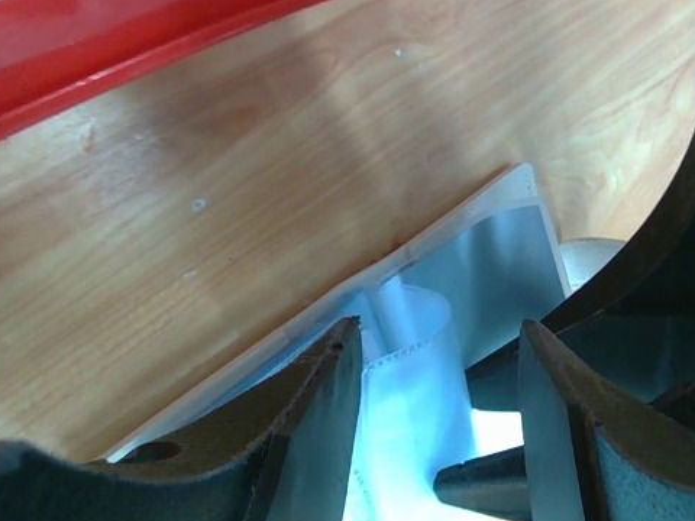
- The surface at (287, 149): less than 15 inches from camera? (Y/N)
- Y.
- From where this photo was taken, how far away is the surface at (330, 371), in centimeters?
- Approx. 11.0 centimeters.
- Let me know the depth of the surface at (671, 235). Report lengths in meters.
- Approx. 0.130 meters.
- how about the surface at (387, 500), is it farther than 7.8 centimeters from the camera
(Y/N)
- Y.
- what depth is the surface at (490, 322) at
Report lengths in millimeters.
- Approx. 194 millimeters.
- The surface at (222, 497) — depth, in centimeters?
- Approx. 5.7 centimeters.
